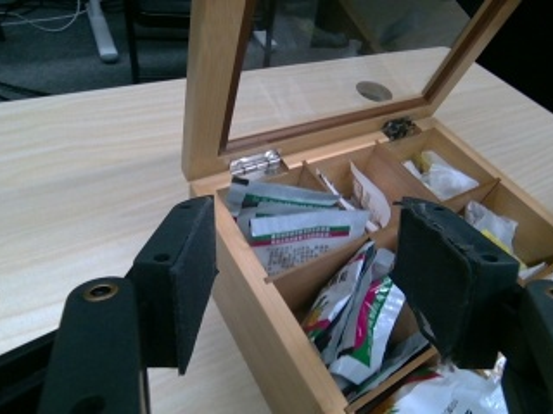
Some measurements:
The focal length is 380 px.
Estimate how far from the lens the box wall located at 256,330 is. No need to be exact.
About 20 cm

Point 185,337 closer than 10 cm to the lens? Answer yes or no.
Yes

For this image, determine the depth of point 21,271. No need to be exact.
About 25 cm

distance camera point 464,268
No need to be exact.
About 7 cm

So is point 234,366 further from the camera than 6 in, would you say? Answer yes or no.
Yes

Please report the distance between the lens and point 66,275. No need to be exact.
About 25 cm

